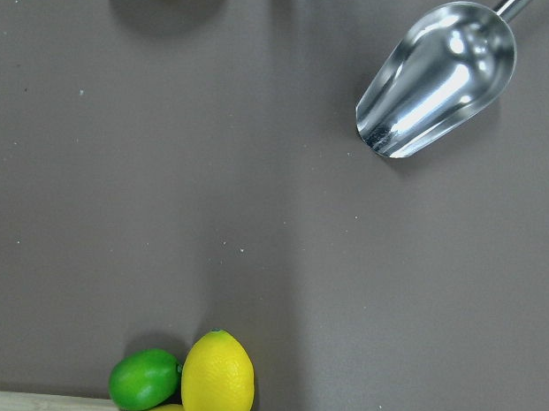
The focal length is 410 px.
The estimated depth of the surface at (74, 394) from the camera is 17.1 inches.
Measured from the camera, the surface at (224, 399) is 14.1 inches away.
The surface at (463, 323) has a depth from the camera of 15.1 inches.
The 3D distance between the surface at (74, 394) and the surface at (265, 155) comes to 12.8 inches.
Looking through the camera, the surface at (265, 187) is about 16.4 inches away.
The camera sees the surface at (171, 322) at a depth of 16.7 inches.
A string stretched from the surface at (265, 187) to the surface at (463, 323) would measure 9.1 inches.
The actual distance between the surface at (544, 172) and the surface at (171, 322) is close to 15.4 inches.
